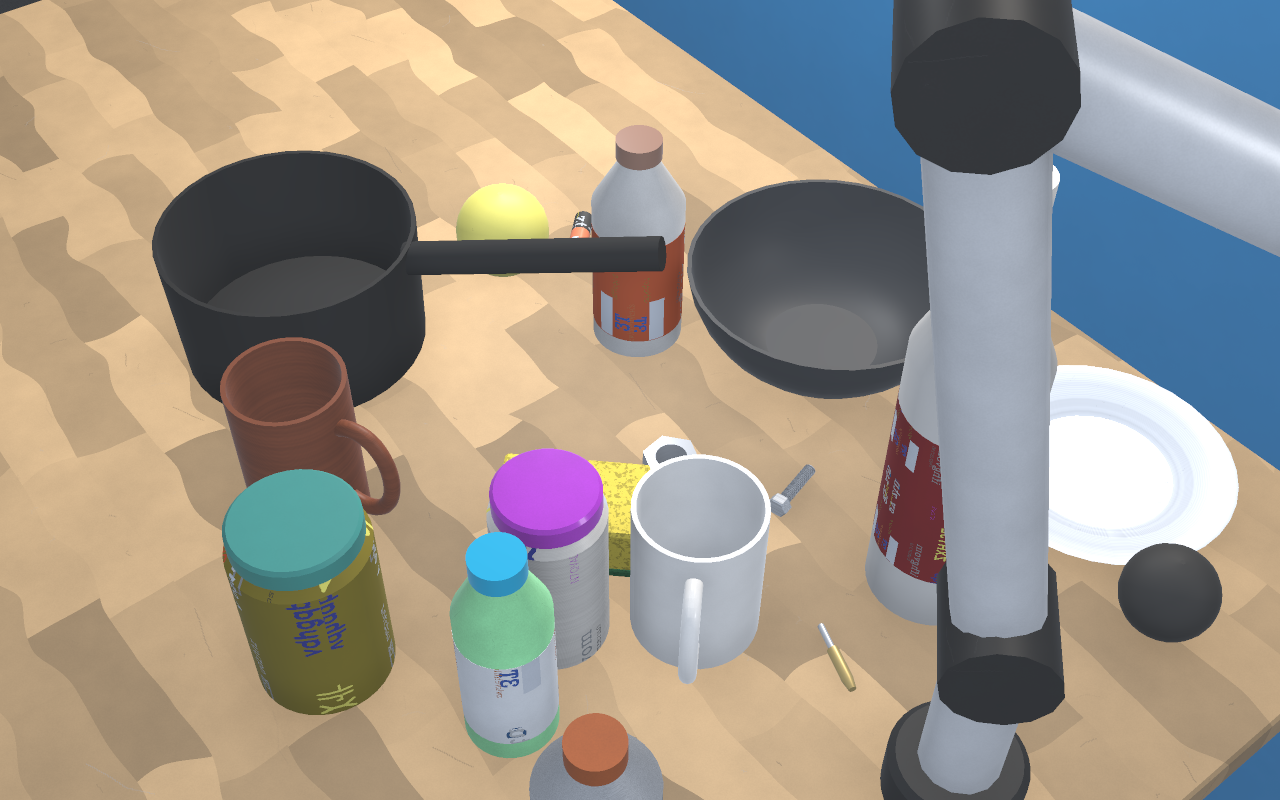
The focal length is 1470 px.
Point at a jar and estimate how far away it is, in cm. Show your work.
Pixel: (309, 590)
Edge pixels: (239, 612), (380, 571)
Size in pixels = sqrt((380 - 239)^2 + (612 - 571)^2) = 147 px
Real size: about 7.4 cm
Distance from the camera = focal length * real size / size in pixels = 1470 * 7.4 / 147 = 74.0 cm
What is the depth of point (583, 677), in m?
0.836
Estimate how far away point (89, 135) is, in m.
1.189
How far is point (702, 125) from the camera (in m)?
1.206
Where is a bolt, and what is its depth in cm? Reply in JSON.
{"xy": [790, 491], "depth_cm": 92.1}
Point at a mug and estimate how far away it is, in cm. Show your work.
Pixel: (312, 439)
Edge pixels: (237, 452), (355, 419)
Size in pixels = sqrt((355 - 237)^2 + (452 - 419)^2) = 123 px
Real size: about 6.9 cm
Distance from the camera = focal length * real size / size in pixels = 1470 * 6.9 / 123 = 82.5 cm
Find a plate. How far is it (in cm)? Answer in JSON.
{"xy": [1132, 468], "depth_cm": 94.4}
